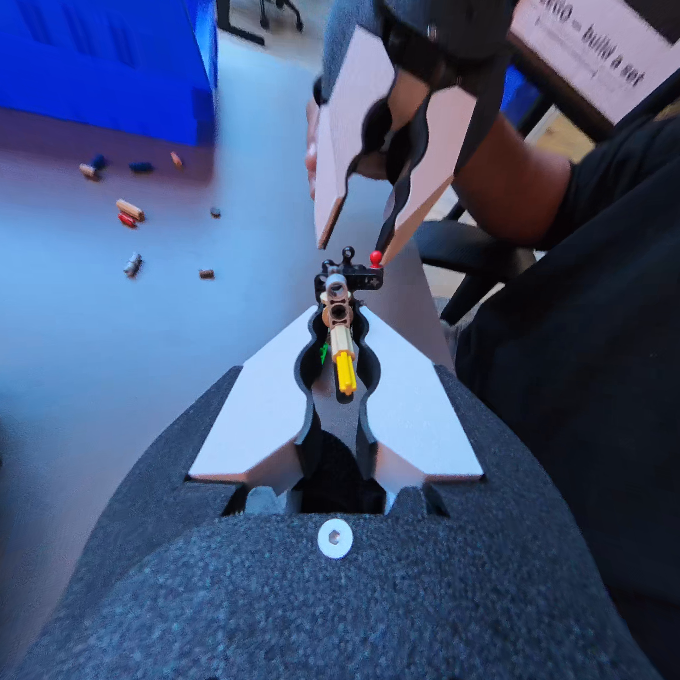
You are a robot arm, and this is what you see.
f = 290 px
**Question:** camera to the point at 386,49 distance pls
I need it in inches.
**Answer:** 5.8 in

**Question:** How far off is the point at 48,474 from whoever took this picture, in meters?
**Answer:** 0.132 m

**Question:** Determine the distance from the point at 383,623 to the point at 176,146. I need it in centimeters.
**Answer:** 34.6 cm

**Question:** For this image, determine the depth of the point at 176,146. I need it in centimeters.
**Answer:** 26.1 cm

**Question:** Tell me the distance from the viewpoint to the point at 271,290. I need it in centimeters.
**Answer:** 21.9 cm

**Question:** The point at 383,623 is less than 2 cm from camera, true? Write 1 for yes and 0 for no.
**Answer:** 0

